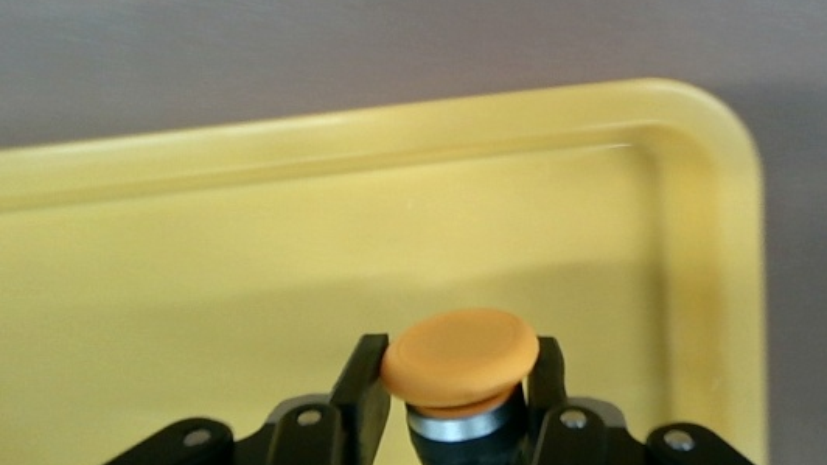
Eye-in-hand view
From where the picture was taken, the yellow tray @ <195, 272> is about 21.3 centimeters away.
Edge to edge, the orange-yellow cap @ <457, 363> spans 3.6 centimeters.
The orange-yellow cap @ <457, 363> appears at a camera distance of 13.6 centimeters.
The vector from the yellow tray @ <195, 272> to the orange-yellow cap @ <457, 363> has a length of 12.6 centimeters.
